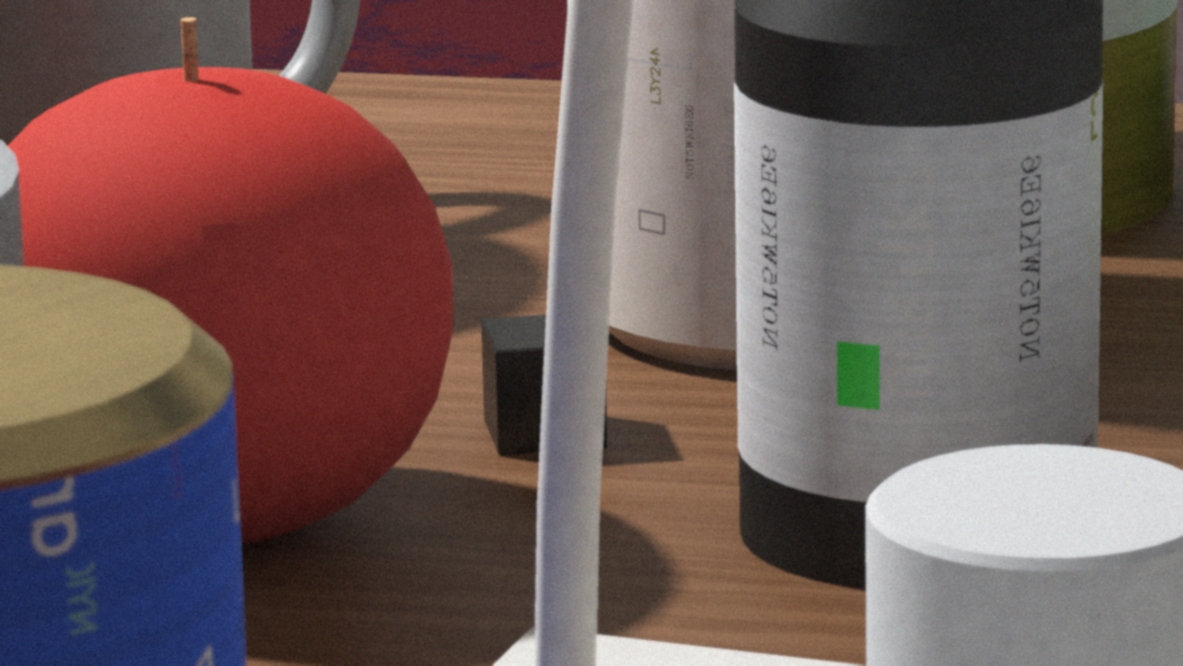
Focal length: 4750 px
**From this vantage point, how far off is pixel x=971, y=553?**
Approximately 645 millimetres

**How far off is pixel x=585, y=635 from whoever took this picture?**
Approximately 564 millimetres

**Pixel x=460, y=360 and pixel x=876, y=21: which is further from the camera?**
Pixel x=460, y=360

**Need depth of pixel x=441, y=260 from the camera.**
Approximately 776 millimetres

